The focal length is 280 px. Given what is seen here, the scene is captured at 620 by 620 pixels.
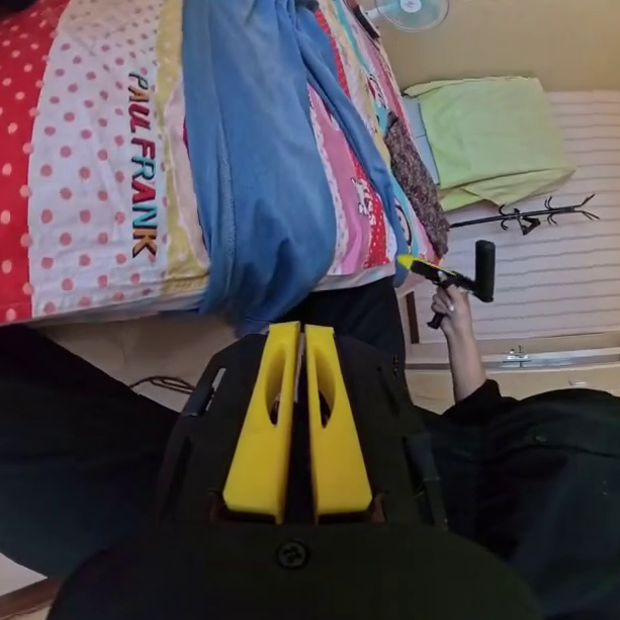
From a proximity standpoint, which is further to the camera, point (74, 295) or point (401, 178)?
point (401, 178)

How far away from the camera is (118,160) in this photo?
0.595 ft

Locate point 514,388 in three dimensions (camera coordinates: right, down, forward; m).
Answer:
(1.104, 0.403, 1.268)

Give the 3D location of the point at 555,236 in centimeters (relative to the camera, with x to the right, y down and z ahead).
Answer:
(203.1, -65.4, 181.2)

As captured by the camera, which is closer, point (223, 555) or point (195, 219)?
point (223, 555)

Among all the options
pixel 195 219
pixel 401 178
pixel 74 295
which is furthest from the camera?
pixel 401 178

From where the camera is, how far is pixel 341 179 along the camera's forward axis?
51.7cm

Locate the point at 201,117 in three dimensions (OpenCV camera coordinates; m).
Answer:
(-0.113, -0.206, 0.253)

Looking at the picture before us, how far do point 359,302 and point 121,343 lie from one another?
2.273 ft

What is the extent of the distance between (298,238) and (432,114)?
2.30 metres

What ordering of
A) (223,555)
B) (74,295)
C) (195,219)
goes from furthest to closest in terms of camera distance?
(195,219)
(74,295)
(223,555)

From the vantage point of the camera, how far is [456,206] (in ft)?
6.90

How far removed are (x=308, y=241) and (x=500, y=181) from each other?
222.4 cm

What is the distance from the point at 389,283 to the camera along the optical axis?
725 mm

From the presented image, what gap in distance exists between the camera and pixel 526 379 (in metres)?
1.33

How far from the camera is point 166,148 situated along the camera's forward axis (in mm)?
223

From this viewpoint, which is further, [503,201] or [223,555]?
[503,201]

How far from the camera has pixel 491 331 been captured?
2268mm

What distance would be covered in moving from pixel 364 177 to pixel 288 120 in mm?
306

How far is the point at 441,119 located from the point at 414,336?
2000 mm

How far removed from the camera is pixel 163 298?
0.870 feet

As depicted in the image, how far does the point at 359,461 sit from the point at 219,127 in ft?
1.08

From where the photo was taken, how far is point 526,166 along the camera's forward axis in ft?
5.38
